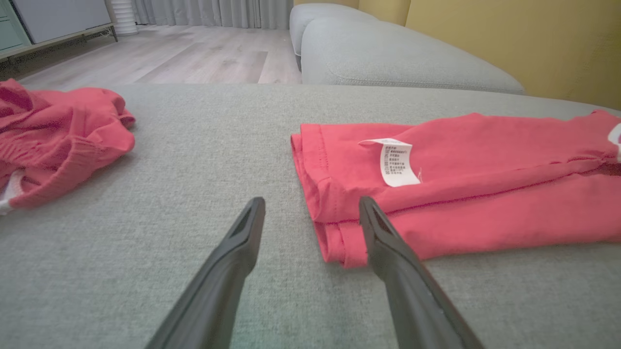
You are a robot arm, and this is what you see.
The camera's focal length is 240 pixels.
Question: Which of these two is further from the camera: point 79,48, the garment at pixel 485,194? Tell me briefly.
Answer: Looks like point 79,48.

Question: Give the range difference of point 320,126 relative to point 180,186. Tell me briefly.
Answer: 42 mm behind.

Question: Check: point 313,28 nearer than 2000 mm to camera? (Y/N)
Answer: Y

